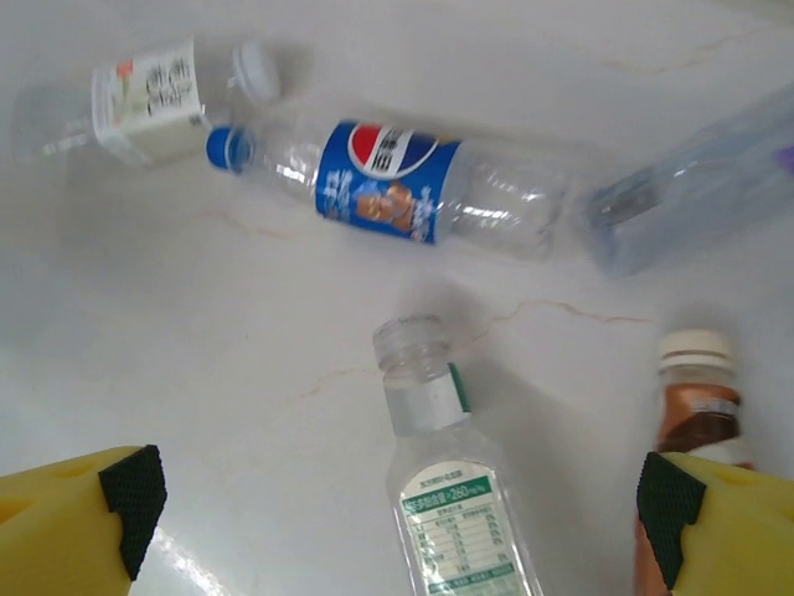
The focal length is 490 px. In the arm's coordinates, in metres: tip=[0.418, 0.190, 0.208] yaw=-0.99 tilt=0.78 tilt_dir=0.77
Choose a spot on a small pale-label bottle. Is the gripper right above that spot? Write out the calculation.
Small pale-label bottle: pixel (462, 537)
Where the gripper would land: (453, 459)
Gap right in the image ≈ 0.003 m
Gap up in the image ≈ -0.032 m
Image right, in the arm's axes = (cos(yaw), sin(yaw)) = (cos(-0.99), sin(-0.99)) = (0.549, -0.836)
Image up, in the arm's axes = (-sin(yaw), cos(yaw)) = (0.836, 0.549)
Move = gap right * image right + gap up * image up = 0.003 * (0.549, -0.836) + (-0.032) * (0.836, 0.549) = (-0.025, -0.020) m
Target = tip + move = (0.418, 0.190) + (-0.025, -0.020) = (0.393, 0.170) m
Length of the move = sqrt((-0.025)^2 + (-0.020)^2) = 0.032 m
Lined up (within 0.02 m)? 0.032 >= 0.02, so no
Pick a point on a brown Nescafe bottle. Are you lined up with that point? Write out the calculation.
Brown Nescafe bottle: pixel (696, 366)
Where the gripper would land: (453, 459)
Gap right in the image ≈ 0.116 m
Gap up in the image ≈ 0.041 m
Image right, in the arm's axes = (cos(yaw), sin(yaw)) = (cos(-0.99), sin(-0.99)) = (0.549, -0.836)
Image up, in the arm's axes = (-sin(yaw), cos(yaw)) = (0.836, 0.549)
Move = gap right * image right + gap up * image up = 0.116 * (0.549, -0.836) + 0.041 * (0.836, 0.549) = (0.098, -0.074) m
Target = tip + move = (0.418, 0.190) + (0.098, -0.074) = (0.516, 0.116) m
Length of the move = sqrt(0.098^2 + (-0.074)^2) = 0.123 m
Lined up (within 0.02 m)? 0.123 >= 0.02, so no
